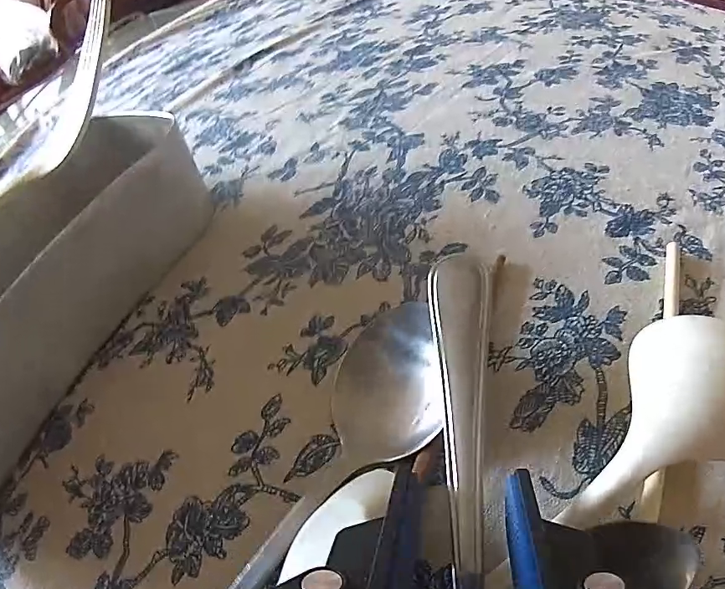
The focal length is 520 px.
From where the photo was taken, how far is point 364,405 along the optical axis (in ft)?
0.510

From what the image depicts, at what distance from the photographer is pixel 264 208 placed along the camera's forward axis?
0.818 ft

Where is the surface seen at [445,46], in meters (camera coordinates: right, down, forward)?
(0.054, -0.188, 0.353)

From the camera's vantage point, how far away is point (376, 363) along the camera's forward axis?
16.2 centimetres

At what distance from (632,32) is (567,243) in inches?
10.98

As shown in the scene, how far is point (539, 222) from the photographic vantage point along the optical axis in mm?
200

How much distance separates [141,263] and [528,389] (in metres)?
0.173

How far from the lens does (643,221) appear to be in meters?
0.189

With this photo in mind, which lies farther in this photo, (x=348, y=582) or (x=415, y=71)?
(x=415, y=71)

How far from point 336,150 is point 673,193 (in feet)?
0.561

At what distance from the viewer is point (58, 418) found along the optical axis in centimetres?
19.2

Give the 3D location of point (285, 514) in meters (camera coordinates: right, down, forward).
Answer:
(-0.025, 0.063, 0.142)

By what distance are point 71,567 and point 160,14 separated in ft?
3.111

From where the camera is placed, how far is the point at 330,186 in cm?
24.9

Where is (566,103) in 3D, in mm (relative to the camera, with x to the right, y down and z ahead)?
(111, -113, 265)

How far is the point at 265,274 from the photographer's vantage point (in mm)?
215

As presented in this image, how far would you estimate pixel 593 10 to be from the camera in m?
0.382

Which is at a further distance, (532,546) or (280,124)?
(280,124)

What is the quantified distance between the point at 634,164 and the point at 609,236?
57 millimetres

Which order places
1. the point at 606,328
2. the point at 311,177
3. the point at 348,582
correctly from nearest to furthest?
the point at 348,582 < the point at 606,328 < the point at 311,177

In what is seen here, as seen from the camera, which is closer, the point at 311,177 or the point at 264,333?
the point at 264,333

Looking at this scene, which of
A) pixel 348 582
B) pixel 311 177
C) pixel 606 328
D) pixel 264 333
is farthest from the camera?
pixel 311 177

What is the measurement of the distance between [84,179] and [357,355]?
23.4 centimetres
